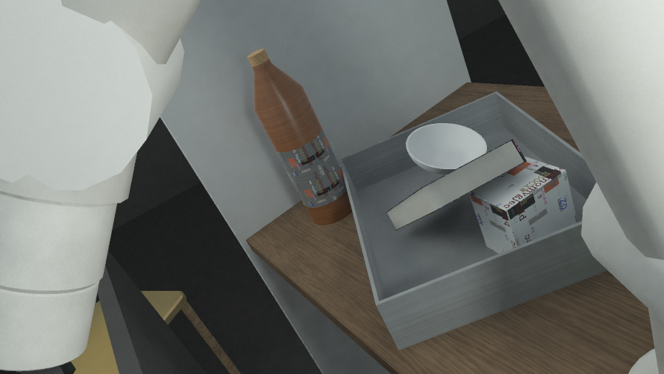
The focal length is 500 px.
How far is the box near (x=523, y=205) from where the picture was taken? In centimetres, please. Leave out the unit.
57
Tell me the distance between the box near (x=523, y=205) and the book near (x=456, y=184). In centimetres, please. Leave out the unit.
8
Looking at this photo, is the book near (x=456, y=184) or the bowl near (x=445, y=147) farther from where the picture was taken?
bowl
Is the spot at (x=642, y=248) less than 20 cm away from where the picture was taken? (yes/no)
no
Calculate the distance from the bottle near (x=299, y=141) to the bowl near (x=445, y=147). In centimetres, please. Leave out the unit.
24
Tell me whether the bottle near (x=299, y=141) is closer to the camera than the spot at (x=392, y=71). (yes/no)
yes
